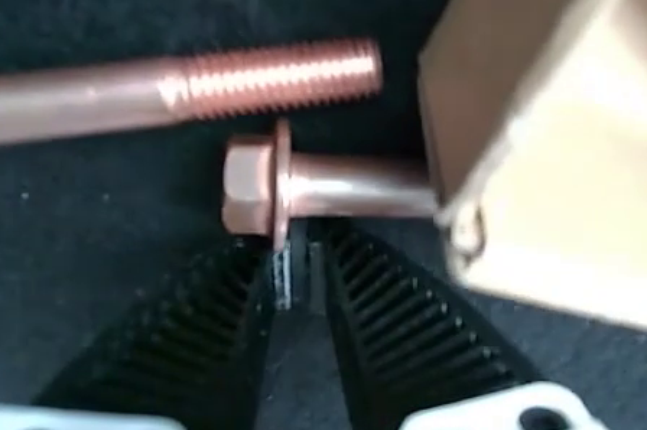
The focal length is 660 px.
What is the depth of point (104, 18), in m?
0.106
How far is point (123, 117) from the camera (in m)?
0.103
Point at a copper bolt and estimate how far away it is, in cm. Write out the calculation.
Position in the image: (275, 185)
Edge pixels: (225, 197), (392, 160)
Size in pixels = √((392 − 225)² + (197 − 160)²) = 171 px
Real size ≈ 2.9 cm
Depth = focal length × real size ÷ size in pixels = 660 × 2.9 ÷ 171 = 11.2 cm
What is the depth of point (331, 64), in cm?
10.4
